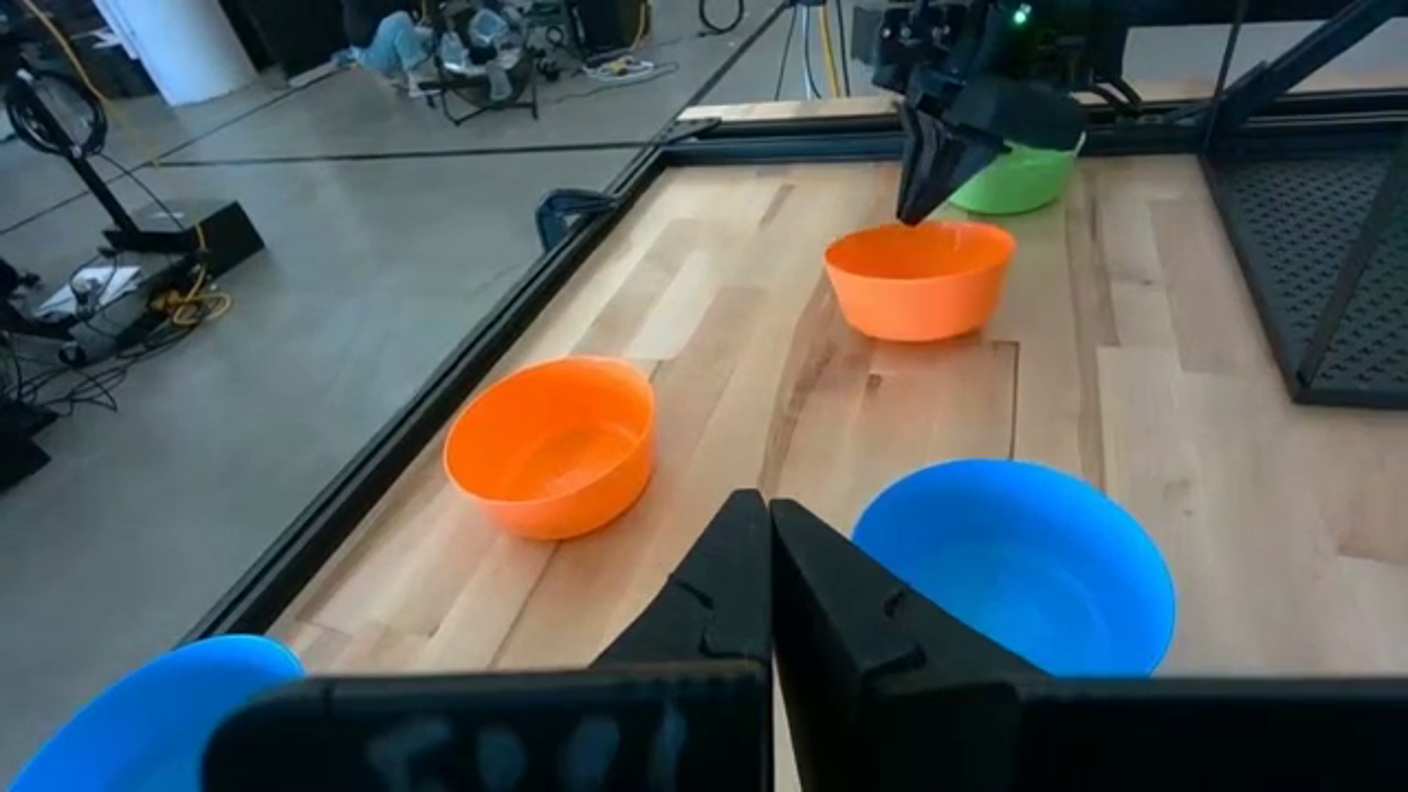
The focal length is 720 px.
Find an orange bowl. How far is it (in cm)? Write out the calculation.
Pixel: (551, 454)
Endpoints: (445, 447), (650, 447)
Size in the image = 650 - 445 = 205 px
Actual size ~ 11.5 cm
Depth = focal length * actual size / size in the image = 720 * 11.5 / 205 = 40.4 cm
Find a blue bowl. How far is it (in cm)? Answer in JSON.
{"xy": [995, 531], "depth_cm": 32.7}
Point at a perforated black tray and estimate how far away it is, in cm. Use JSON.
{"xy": [1292, 196], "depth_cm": 51.2}
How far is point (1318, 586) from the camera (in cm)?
29.8
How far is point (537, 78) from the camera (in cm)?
450.4
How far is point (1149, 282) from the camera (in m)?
0.475
